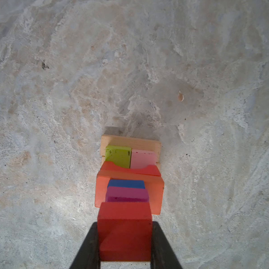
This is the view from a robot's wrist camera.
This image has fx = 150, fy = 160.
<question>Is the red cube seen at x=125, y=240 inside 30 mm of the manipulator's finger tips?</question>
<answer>Yes</answer>
